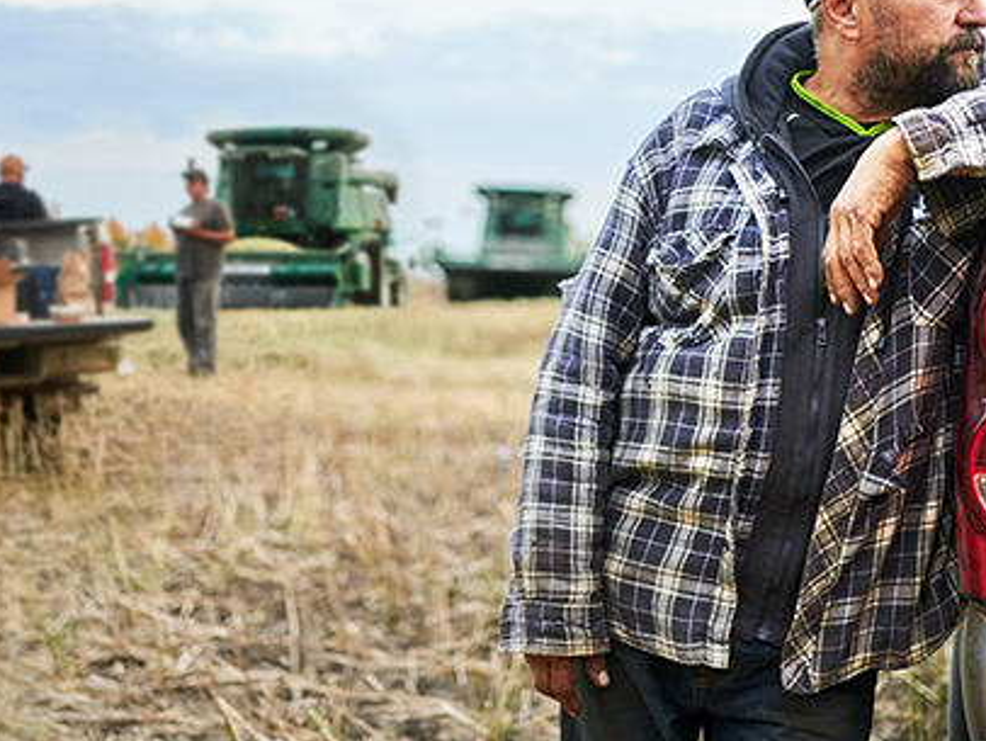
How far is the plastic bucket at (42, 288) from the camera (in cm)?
828.1
